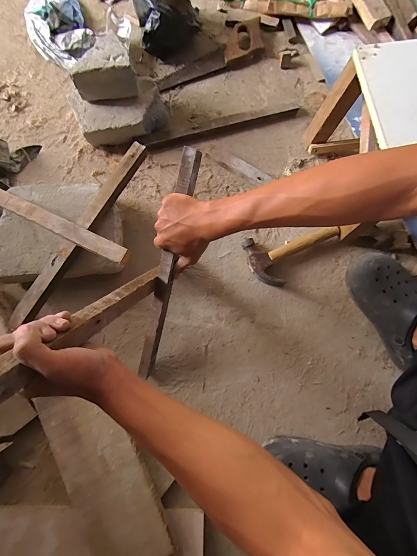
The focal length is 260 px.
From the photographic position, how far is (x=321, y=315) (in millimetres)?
590

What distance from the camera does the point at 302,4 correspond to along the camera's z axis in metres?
0.69

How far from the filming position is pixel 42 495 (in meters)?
0.52

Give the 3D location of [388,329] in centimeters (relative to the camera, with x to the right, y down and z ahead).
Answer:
(36.4, 10.4, 53.4)

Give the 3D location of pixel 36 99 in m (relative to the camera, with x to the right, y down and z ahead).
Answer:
(-0.448, -0.465, 0.690)

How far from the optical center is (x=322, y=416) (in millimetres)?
550

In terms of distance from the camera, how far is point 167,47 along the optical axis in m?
0.67

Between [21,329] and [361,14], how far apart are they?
103.7cm

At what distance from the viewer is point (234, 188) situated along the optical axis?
645 mm

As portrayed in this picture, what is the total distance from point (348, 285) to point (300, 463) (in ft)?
1.21

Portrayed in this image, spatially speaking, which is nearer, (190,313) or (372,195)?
(372,195)

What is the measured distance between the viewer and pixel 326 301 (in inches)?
23.40

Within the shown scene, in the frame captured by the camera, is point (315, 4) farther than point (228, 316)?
Yes

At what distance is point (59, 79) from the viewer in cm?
70.0

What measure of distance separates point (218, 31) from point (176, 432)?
95.7cm

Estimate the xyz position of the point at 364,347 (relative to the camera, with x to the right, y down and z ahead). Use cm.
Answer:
(34.2, 15.2, 57.9)

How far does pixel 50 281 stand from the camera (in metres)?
0.51

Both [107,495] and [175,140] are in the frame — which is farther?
[175,140]

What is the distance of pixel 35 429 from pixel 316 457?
55.2 cm

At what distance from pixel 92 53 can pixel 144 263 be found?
441mm

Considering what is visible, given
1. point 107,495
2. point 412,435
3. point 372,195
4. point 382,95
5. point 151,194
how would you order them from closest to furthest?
point 372,195 < point 412,435 < point 382,95 < point 107,495 < point 151,194

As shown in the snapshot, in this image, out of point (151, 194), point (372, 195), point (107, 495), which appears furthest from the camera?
point (151, 194)

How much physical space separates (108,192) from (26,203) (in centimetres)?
16.0
